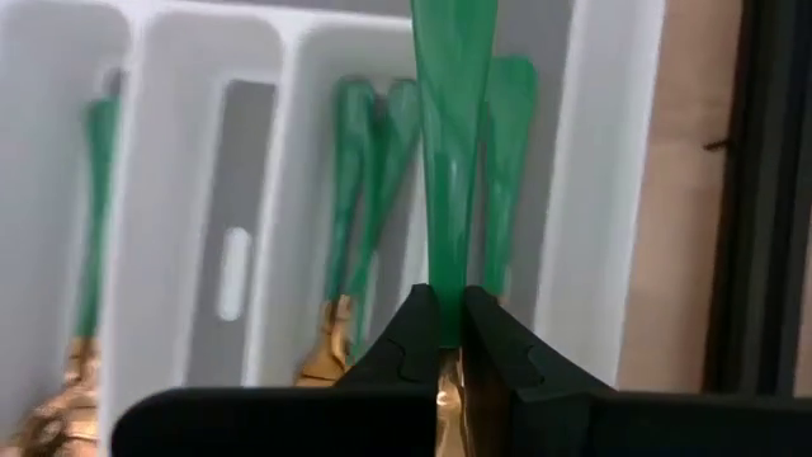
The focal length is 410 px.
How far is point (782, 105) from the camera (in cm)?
15.2
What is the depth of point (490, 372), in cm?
7.0
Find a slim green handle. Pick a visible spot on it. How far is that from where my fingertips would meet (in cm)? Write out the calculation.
Where the fingertips would meet: pixel (447, 300), depth ~ 10.9 cm
Slim green handle: pixel (353, 89), depth ~ 16.9 cm
Forward = object depth - fingertip depth = 16.9 - 10.9 = 6.0 cm
Right of the fingertips ~ -3.3 cm
Down from the fingertips ~ -7.7 cm
Total distance = sqrt(forward**2 + right**2 + down**2) = sqrt(6.0**2 + (-3.3)**2 + (-7.7)**2) = 10.3 cm
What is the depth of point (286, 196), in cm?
15.7
